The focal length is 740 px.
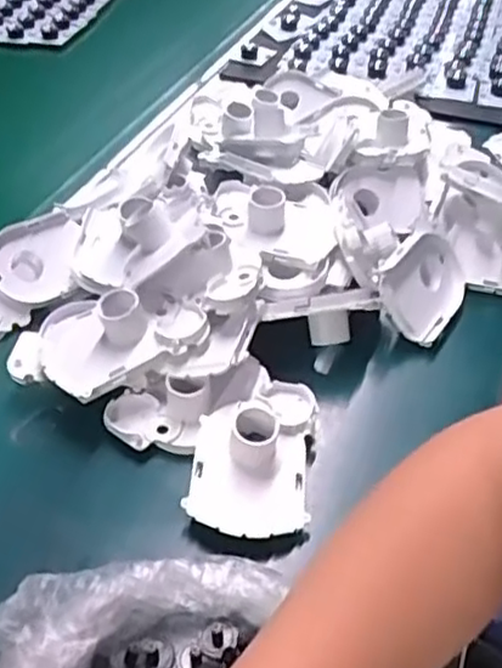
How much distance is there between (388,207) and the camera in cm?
61.7

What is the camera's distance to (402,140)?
2.062ft

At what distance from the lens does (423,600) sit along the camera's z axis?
12.02 inches

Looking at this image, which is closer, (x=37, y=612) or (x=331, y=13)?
(x=37, y=612)

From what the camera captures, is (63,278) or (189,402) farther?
(63,278)

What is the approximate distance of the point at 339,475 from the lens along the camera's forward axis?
0.462 metres

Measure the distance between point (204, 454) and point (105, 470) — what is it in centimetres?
6.5

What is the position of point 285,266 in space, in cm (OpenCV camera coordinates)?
(2.4, -4.8, 52.3)

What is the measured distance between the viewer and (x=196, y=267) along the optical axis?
0.489 metres

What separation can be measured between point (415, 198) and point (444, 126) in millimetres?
145

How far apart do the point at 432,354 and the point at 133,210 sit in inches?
9.38

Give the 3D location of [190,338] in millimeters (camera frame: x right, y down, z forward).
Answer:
(-38, 3, 458)

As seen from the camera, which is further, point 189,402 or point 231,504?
point 189,402

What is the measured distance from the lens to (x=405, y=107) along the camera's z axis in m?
0.668

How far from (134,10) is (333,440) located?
78.2 cm

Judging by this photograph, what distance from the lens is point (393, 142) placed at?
2.047 ft

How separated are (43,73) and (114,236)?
468 millimetres

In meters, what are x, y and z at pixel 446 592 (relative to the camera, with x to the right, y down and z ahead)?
(0.080, 0.105, 0.307)

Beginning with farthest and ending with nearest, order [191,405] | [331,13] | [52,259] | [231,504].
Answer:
[331,13] > [52,259] > [191,405] > [231,504]

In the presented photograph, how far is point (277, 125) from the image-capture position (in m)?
0.628

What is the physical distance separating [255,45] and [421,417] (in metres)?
0.523

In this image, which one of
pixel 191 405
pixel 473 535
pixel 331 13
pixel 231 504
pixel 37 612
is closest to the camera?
pixel 473 535

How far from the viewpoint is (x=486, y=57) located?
2.720 ft
